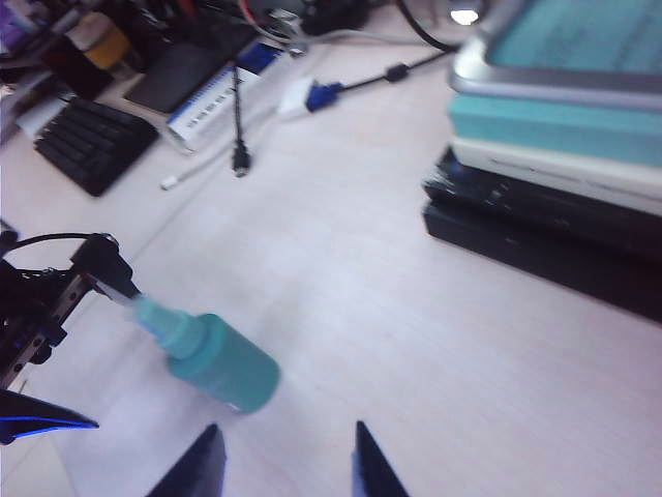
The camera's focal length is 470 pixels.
The sprayer at (216, 363): left or right of the hand?
A: right
B: left
Answer:
B
how far forward must the claw go to be level with the sprayer at (216, 363)
A: 10 cm
B: 15 cm
Answer:
B
